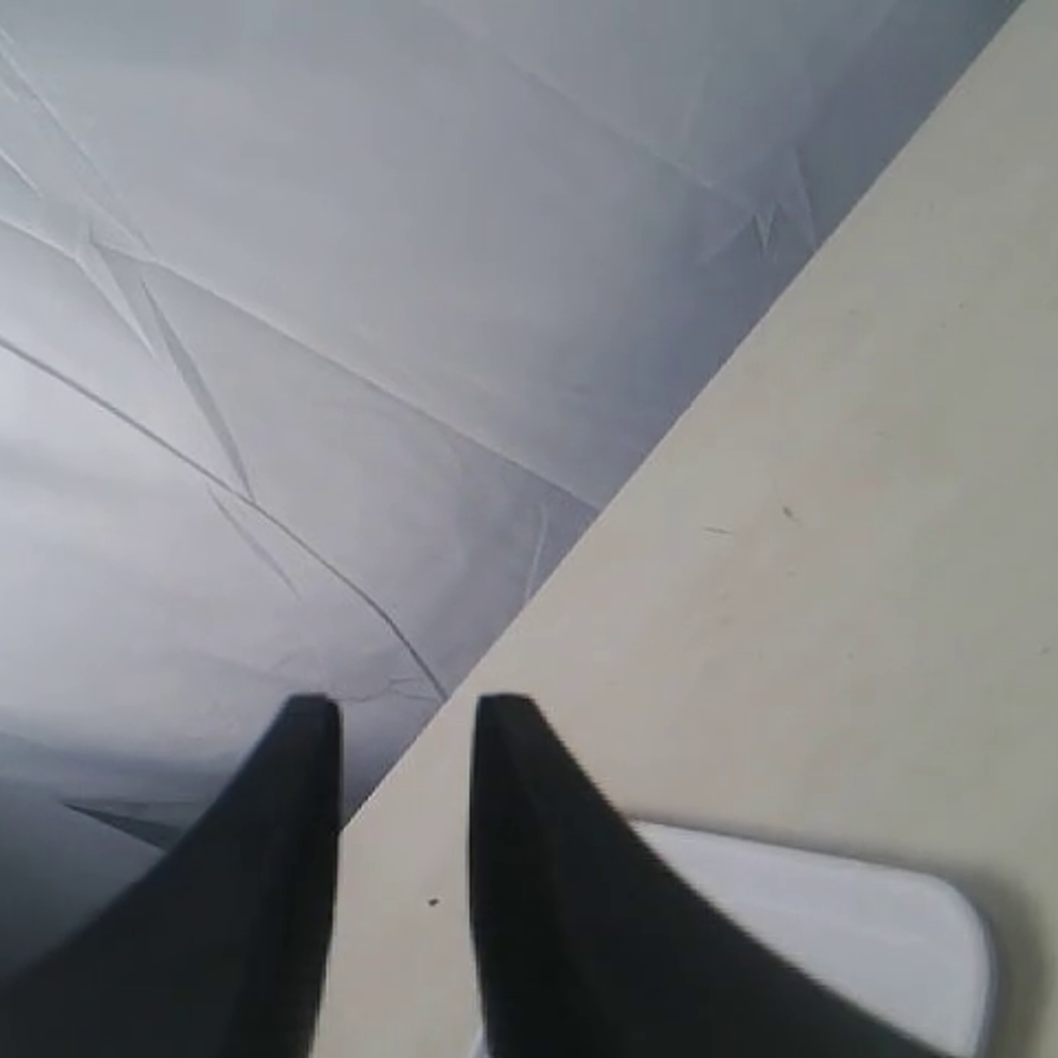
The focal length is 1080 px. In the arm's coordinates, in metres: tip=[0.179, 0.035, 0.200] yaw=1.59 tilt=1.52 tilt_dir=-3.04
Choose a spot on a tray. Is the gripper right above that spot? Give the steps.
Tray: at (891, 937)
Going straight down, the gripper lands: right of the image
Error right in the image ≈ -0.086 m
Error up in the image ≈ 0.143 m
Image right, in the arm's axes = (cos(yaw), sin(yaw)) = (cos(1.59), sin(1.59)) = (-0.019, 1.000)
Image up, in the arm's axes = (-sin(yaw), cos(yaw)) = (-1.000, -0.019)
Move = error right × image right + error up × image up = -0.086 × (-0.019, 1.000) + 0.143 × (-1.000, -0.019) = (-0.141, -0.089) m
Target = tip + move = (0.179, 0.035) + (-0.141, -0.089) = (0.038, -0.054) m
Length of the move = √((-0.141)² + (-0.089)²) = 0.167 m
Lined up (within 0.02 m)? 0.167 ≥ 0.02, so no
